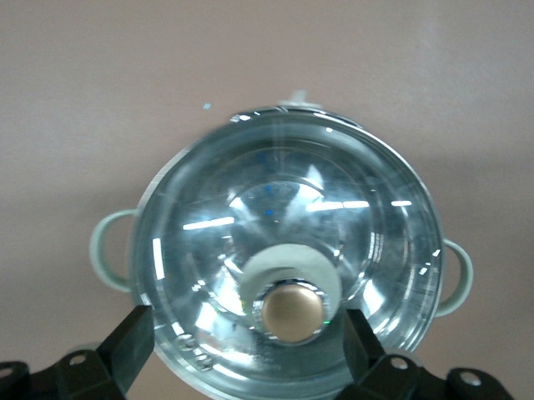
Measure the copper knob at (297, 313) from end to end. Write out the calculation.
Real size ≈ 3.7 cm
Edge pixels: (261, 313), (324, 313)
Apparent size = 324 − 261 = 63 px
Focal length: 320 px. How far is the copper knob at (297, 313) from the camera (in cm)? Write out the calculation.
Depth = focal length × real size ÷ apparent size = 320 × 3.7 ÷ 63 = 18.8 cm
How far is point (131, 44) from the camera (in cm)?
34.3
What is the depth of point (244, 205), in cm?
31.3
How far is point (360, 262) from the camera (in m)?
0.321
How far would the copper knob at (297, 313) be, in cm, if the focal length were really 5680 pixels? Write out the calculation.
Depth = focal length × real size ÷ apparent size = 5680 × 3.7 ÷ 63 = 333.6 cm
